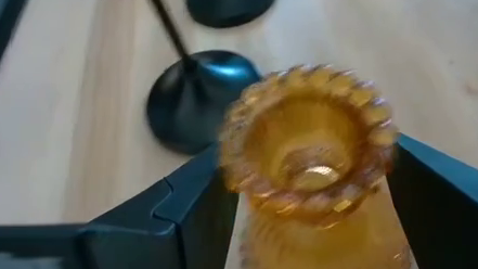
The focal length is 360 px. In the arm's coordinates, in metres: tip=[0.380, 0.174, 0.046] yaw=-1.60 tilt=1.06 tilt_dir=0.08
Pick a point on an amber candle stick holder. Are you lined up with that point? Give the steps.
Amber candle stick holder: at (305, 153)
Going straight down, the gripper lands at: (321, 153)
Offset right in the image ~ -0.003 m
Offset up in the image ~ -0.009 m
Image right, in the arm's axes = (cos(yaw), sin(yaw)) = (cos(-1.60), sin(-1.60)) = (-0.029, -1.000)
Image up, in the arm's axes = (-sin(yaw), cos(yaw)) = (1.000, -0.029)
Move = offset right * image right + offset up * image up = -0.003 * (-0.029, -1.000) + (-0.009) * (1.000, -0.029) = (-0.009, 0.003) m
New position = tip + move = (0.380, 0.174) + (-0.009, 0.003) = (0.371, 0.177) m
Length of the move = sqrt((-0.009)**2 + 0.003**2) = 0.009 m
Lined up (within 0.02 m)? 0.009 < 0.02, so yes
